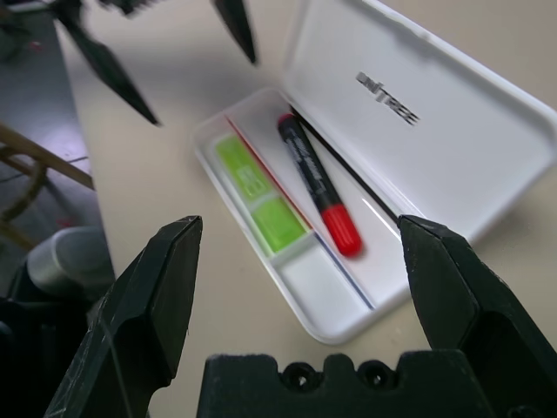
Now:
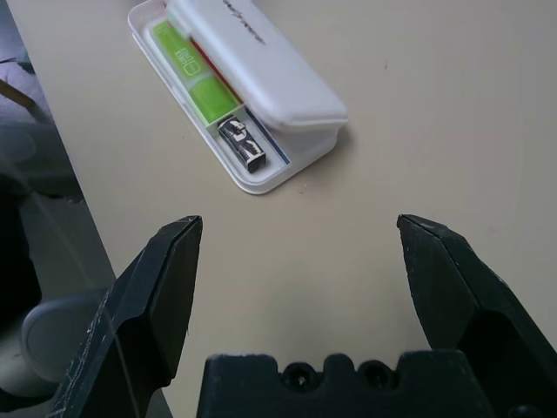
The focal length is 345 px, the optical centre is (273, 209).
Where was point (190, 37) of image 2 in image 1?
[253, 152]
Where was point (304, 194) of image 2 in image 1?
[393, 347]
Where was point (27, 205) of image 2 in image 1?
[87, 309]
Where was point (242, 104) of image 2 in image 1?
[311, 230]
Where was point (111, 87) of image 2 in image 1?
[170, 208]
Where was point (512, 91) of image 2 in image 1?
out of view
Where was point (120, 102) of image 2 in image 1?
hidden
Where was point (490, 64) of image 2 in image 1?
out of view
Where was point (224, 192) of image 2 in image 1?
[291, 340]
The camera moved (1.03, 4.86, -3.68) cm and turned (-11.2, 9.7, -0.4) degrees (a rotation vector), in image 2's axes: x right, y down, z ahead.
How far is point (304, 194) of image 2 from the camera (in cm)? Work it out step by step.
In image 1: (393, 347)
Lens distortion: small
Corrected for the turn = (393, 347) rotated by (11.2, -9.7, 0.4) degrees = (325, 270)
Shift in y = 270 − 194 = 76 px
Pixels from centre = 270 − 209 = 61 px
Depth = (focal length × move down − pixels from centre × move ahead) ÷ shift = (345 × 4.86 − 61 × (-3.68)) ÷ 76 = (1676.7 − (-224.48)) ÷ 76 = 1901.18 ÷ 76 = 25.0 cm
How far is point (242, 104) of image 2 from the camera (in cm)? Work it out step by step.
In image 1: (311, 230)
Lens distortion: small
Corrected for the turn = (311, 230) rotated by (11.2, -9.7, 0.4) degrees = (252, 162)
Shift in y = 162 − 104 = 58 px
Pixels from centre = 162 − 209 = -47 px
Depth = (focal length × move down − pixels from centre × move ahead) ÷ shift = (345 × 4.86 − (-47) × (-3.68)) ÷ 58 = (1676.7 − 172.96) ÷ 58 = 1503.74 ÷ 58 = 25.9 cm
